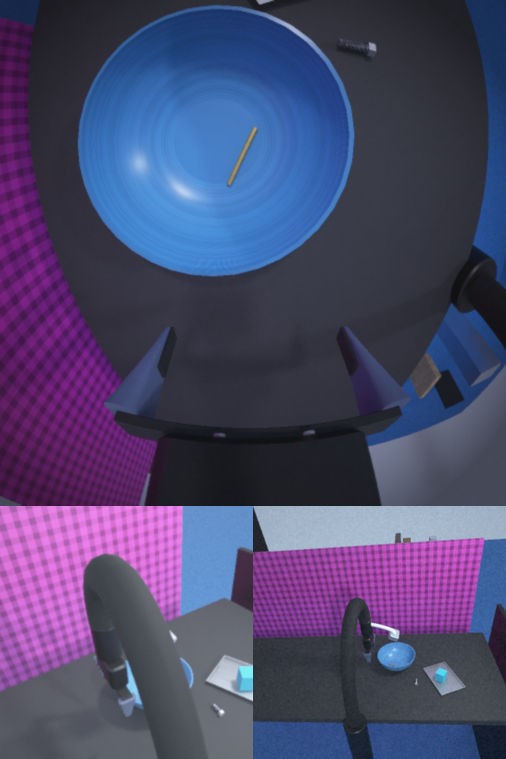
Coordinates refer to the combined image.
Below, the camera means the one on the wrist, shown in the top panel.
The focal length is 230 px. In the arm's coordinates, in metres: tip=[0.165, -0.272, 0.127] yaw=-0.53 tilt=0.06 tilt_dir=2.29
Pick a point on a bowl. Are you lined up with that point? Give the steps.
Bowl: pixel (197, 131)
Spot straight below the gripper: (260, 261)
Offset right in the picture ~ -0.054 m
Offset up in the picture ~ 0.119 m
Picture right, in the arm's axes = (cos(yaw), sin(yaw)) = (cos(-0.53), sin(-0.53)) = (0.863, -0.506)
Picture up, in the arm's axes = (-sin(yaw), cos(yaw)) = (0.506, 0.863)
Move = offset right * picture right + offset up * picture up = -0.054 * (0.863, -0.506) + 0.119 * (0.506, 0.863) = (0.014, 0.130) m
New position = tip + move = (0.165, -0.272) + (0.014, 0.130) = (0.179, -0.142) m
Length of the move = sqrt(0.014**2 + 0.130**2) = 0.131 m
Lined up (within 0.02 m)? 0.131 >= 0.02, so no
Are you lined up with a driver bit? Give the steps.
Driver bit: pixel (241, 155)
Spot straight below the gripper: (260, 261)
Offset right in the picture ~ -0.017 m
Offset up in the picture ~ 0.098 m
Picture right, in the arm's axes = (cos(yaw), sin(yaw)) = (cos(-0.53), sin(-0.53)) = (0.863, -0.506)
Picture up, in the arm's axes = (-sin(yaw), cos(yaw)) = (0.506, 0.863)
Move = offset right * picture right + offset up * picture up = -0.017 * (0.863, -0.506) + 0.098 * (0.506, 0.863) = (0.035, 0.093) m
New position = tip + move = (0.165, -0.272) + (0.035, 0.093) = (0.200, -0.179) m
Length of the move = sqrt(0.035**2 + 0.093**2) = 0.099 m
Lined up (within 0.02 m)? 0.099 >= 0.02, so no
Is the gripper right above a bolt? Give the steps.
Bolt: pixel (365, 48)
Spot straight below the gripper: (260, 261)
Offset right in the picture ~ 0.084 m
Offset up in the picture ~ 0.203 m
Picture right, in the arm's axes = (cos(yaw), sin(yaw)) = (cos(-0.53), sin(-0.53)) = (0.863, -0.506)
Picture up, in the arm's axes = (-sin(yaw), cos(yaw)) = (0.506, 0.863)
Move = offset right * picture right + offset up * picture up = 0.084 * (0.863, -0.506) + 0.203 * (0.506, 0.863) = (0.175, 0.133) m
New position = tip + move = (0.165, -0.272) + (0.175, 0.133) = (0.340, -0.139) m
Length of the move = sqrt(0.175**2 + 0.133**2) = 0.220 m
Lined up (within 0.02 m)? 0.220 >= 0.02, so no
